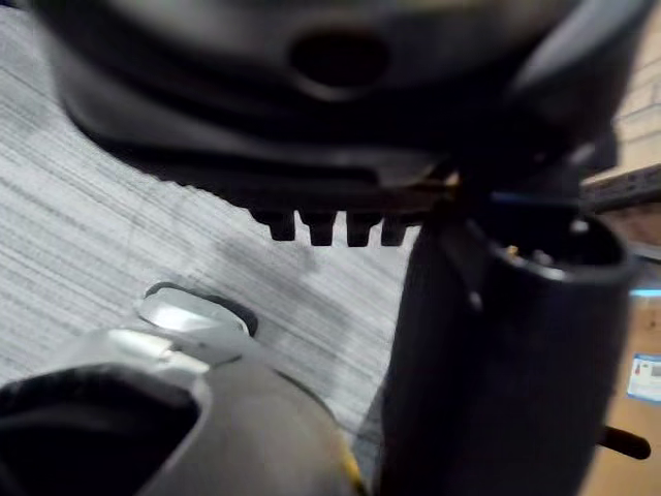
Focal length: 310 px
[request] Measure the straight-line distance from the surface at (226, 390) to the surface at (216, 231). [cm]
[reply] Looks like 52.9 centimeters.
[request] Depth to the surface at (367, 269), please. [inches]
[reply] Maybe 27.5 inches.
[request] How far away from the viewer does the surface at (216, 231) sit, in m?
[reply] Maybe 0.573 meters.
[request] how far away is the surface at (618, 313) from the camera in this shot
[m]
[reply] 0.045 meters.
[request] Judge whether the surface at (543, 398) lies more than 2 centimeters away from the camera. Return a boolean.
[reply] True
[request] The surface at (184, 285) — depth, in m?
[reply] 0.552 meters.
